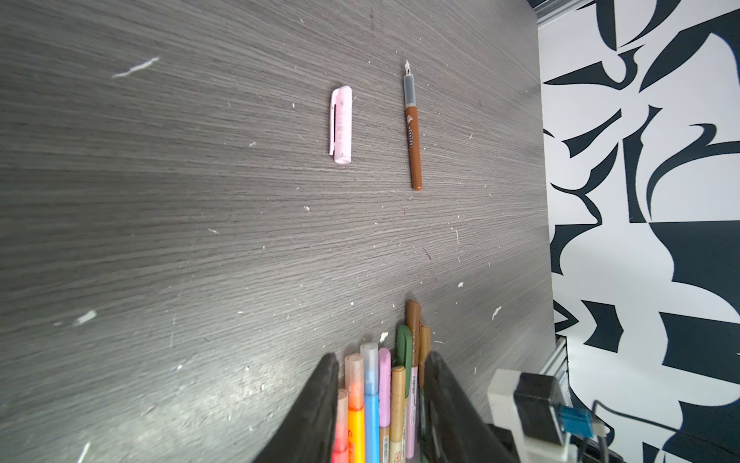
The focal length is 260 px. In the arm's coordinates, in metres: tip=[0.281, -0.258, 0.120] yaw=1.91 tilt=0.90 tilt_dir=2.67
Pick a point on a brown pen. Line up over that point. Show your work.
Brown pen: pixel (409, 93)
Going straight down, the gripper lands at: (268, 315)
Offset right in the image ≈ 0.126 m
Offset up in the image ≈ 0.189 m
Image right, in the arm's axes = (cos(yaw), sin(yaw)) = (cos(1.91), sin(1.91)) = (-0.333, 0.943)
Image up, in the arm's axes = (-sin(yaw), cos(yaw)) = (-0.943, -0.333)
Move = offset right × image right + offset up × image up = 0.126 × (-0.333, 0.943) + 0.189 × (-0.943, -0.333) = (-0.220, 0.056) m
Goal = tip + move = (0.281, -0.258) + (-0.220, 0.056) = (0.061, -0.202) m
Distance to move = √((-0.220)² + 0.056²) = 0.227 m
Already lined up (within 0.02 m)? 0.227 ≥ 0.02, so no
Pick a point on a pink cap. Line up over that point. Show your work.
Pink cap: pixel (340, 107)
Going straight down, the gripper lands at: (268, 315)
Offset right in the image ≈ 0.044 m
Offset up in the image ≈ 0.147 m
Image right, in the arm's axes = (cos(yaw), sin(yaw)) = (cos(1.91), sin(1.91)) = (-0.333, 0.943)
Image up, in the arm's axes = (-sin(yaw), cos(yaw)) = (-0.943, -0.333)
Move = offset right × image right + offset up × image up = 0.044 × (-0.333, 0.943) + 0.147 × (-0.943, -0.333) = (-0.153, -0.007) m
Goal = tip + move = (0.281, -0.258) + (-0.153, -0.007) = (0.128, -0.265) m
Distance to move = √((-0.153)² + (-0.007)²) = 0.153 m
Already lined up (within 0.02 m)? 0.153 ≥ 0.02, so no
